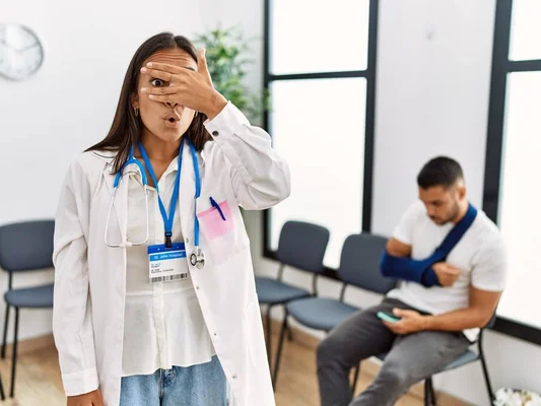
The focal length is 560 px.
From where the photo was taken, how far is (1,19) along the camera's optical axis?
343cm

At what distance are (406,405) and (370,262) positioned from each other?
2.63 feet

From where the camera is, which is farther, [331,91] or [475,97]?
[331,91]

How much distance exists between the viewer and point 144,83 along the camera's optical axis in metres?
1.36

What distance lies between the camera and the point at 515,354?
2705 millimetres

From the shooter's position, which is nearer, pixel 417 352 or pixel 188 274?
pixel 188 274

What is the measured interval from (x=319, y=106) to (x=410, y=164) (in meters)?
0.94

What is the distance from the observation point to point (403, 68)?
123 inches

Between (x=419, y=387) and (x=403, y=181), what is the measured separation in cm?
117

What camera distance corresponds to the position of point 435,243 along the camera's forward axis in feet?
8.50

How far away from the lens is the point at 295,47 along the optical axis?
4.01 metres

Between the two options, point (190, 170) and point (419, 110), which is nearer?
point (190, 170)

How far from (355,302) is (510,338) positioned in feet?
3.37

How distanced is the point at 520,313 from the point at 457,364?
1.74ft

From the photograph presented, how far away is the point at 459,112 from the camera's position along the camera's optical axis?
2.87 m

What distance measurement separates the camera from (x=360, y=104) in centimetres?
349

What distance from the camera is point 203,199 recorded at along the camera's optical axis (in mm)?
1388

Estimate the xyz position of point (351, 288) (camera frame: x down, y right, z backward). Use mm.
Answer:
(550, 521, -3567)

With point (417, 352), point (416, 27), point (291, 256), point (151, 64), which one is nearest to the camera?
point (151, 64)

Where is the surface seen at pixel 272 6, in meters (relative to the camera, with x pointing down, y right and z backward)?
(-1.46, 0.01, -4.13)

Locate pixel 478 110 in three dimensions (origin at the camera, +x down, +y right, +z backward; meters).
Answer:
(-0.46, 1.04, -2.79)

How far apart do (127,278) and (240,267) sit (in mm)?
278

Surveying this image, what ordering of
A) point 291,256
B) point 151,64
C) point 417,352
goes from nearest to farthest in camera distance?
point 151,64
point 417,352
point 291,256
